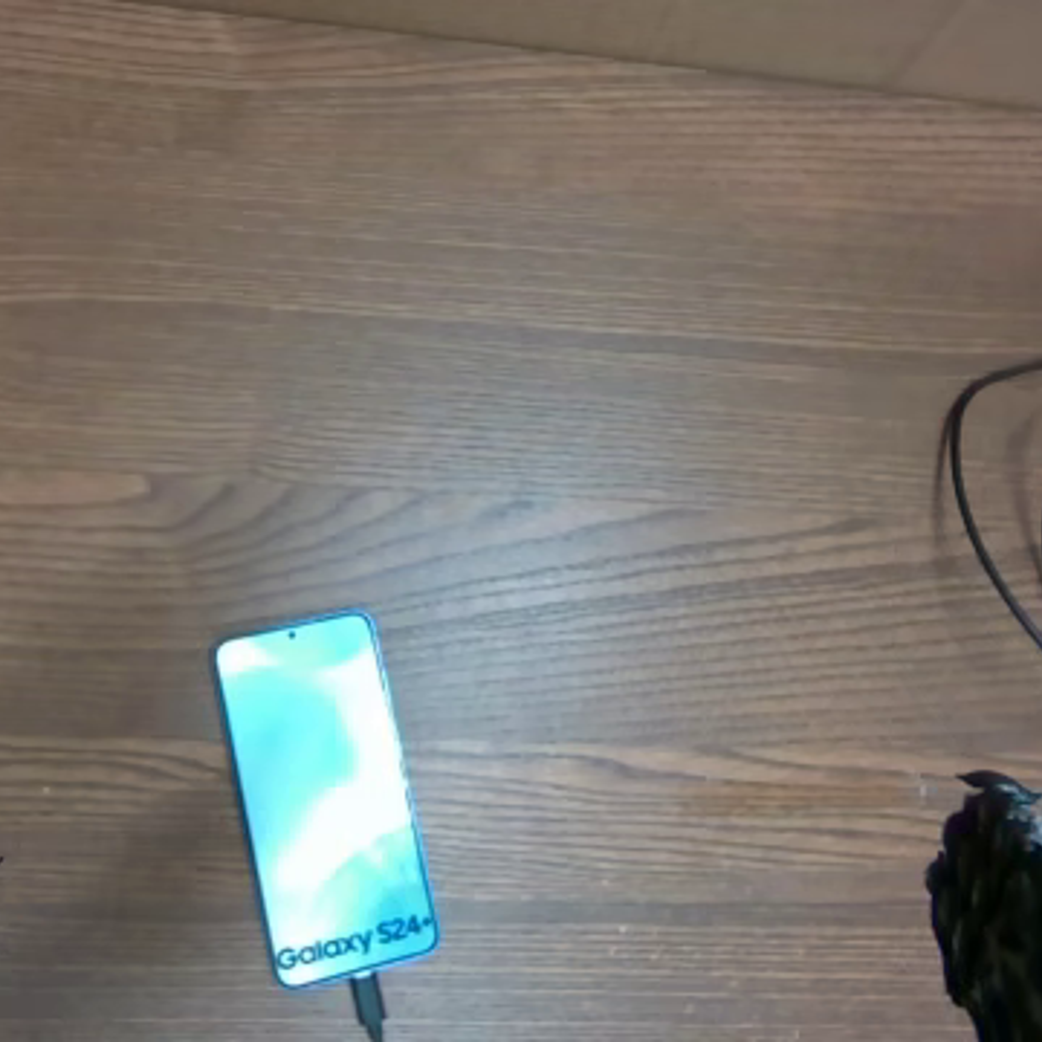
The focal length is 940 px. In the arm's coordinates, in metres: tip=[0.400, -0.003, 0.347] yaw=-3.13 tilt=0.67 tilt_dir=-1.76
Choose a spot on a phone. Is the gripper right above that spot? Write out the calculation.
Phone: at (302, 690)
Spot straight below the gripper: (307, 740)
Offset right in the image ≈ -0.004 m
Offset up in the image ≈ 0.023 m
Image right, in the arm's axes = (cos(yaw), sin(yaw)) = (cos(-3.13), sin(-3.13)) = (-1.000, -0.012)
Image up, in the arm's axes = (-sin(yaw), cos(yaw)) = (0.012, -1.000)
Move = offset right × image right + offset up × image up = -0.004 × (-1.000, -0.012) + 0.023 × (0.012, -1.000) = (0.004, -0.023) m
Target = tip + move = (0.400, -0.003) + (0.004, -0.023) = (0.404, -0.026) m
Length of the move = √(0.004² + (-0.023)²) = 0.023 m
Lined up (within 0.02 m)? 0.023 ≥ 0.02, so no
